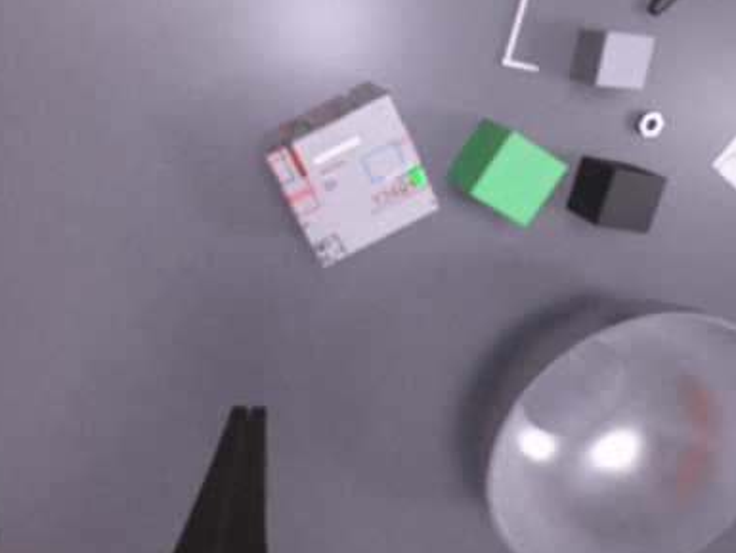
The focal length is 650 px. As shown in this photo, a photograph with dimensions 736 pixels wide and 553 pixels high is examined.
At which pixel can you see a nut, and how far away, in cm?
[652,127], 40.0 cm

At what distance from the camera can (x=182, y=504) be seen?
435mm

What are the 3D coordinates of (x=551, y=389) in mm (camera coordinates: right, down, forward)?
(123, 74, 463)

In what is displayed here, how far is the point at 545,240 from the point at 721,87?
0.456ft

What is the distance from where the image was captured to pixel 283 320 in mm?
398

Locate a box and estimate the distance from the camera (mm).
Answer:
(348, 171), 319 mm

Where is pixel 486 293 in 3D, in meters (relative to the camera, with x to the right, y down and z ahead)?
(0.074, 0.010, 0.425)

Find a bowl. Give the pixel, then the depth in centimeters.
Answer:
(627, 439), 48.5 centimeters

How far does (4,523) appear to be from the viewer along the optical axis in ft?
1.344

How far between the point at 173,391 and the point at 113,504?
9.0 centimetres

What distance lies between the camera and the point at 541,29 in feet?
1.190

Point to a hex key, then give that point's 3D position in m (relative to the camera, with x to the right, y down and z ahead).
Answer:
(517, 23), at (0.082, -0.140, 0.354)

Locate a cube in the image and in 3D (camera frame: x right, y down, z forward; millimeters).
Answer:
(505,171), at (73, -57, 349)

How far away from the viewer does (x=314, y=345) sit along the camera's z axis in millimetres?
410

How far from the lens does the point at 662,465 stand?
18.75 inches

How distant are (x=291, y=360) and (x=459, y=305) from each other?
0.368 feet

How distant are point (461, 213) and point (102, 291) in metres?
0.217

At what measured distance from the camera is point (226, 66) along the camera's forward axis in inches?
12.96

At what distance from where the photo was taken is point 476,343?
0.438 meters
